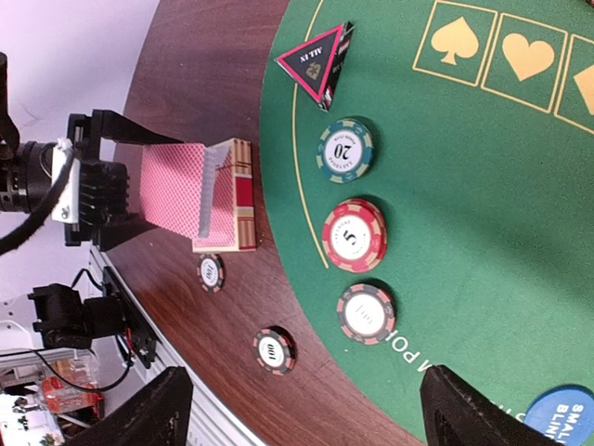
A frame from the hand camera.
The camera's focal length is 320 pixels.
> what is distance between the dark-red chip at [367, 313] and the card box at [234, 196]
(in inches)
Around 5.3 in
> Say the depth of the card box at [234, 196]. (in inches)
Around 9.6 in
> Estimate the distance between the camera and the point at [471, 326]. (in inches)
Around 6.1 in
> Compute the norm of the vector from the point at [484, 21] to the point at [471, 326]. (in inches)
Around 7.1 in
